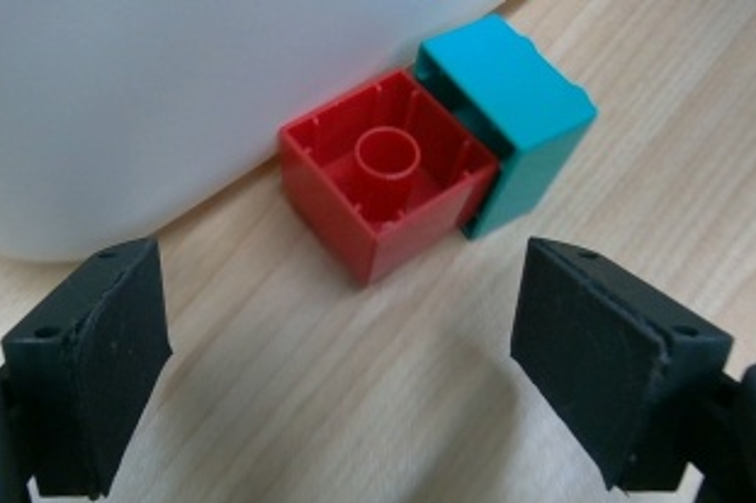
Tell me how wide the red square plastic building block at (x=387, y=168) is. Roughly is fine.
4 centimeters.
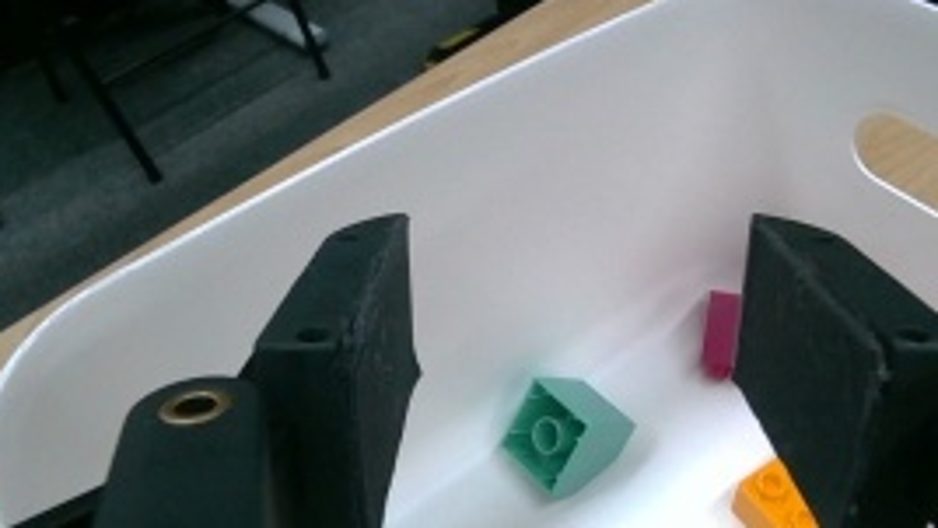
Tell me how wide the teal plastic building block at (x=572, y=431) is. Roughly is fine.
4 centimeters.
